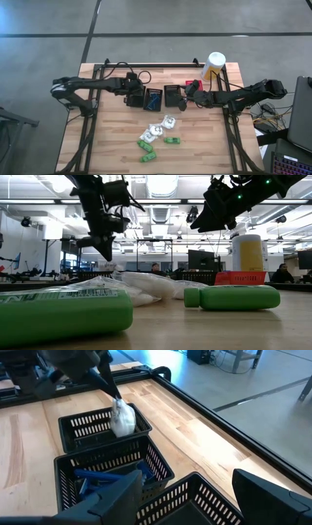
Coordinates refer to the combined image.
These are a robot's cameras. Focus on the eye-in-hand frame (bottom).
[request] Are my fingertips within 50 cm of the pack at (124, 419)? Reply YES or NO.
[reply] YES.
